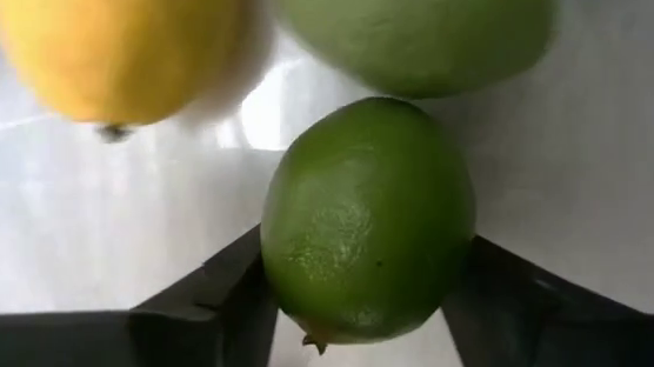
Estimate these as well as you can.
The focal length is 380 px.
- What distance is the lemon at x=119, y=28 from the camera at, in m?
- around 0.073 metres
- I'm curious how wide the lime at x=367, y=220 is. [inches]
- around 1.8 inches
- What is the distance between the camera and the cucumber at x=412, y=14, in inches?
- around 2.9 inches
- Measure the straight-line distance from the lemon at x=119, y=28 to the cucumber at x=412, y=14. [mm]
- around 57 millimetres
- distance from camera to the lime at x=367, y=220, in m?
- around 0.069 metres
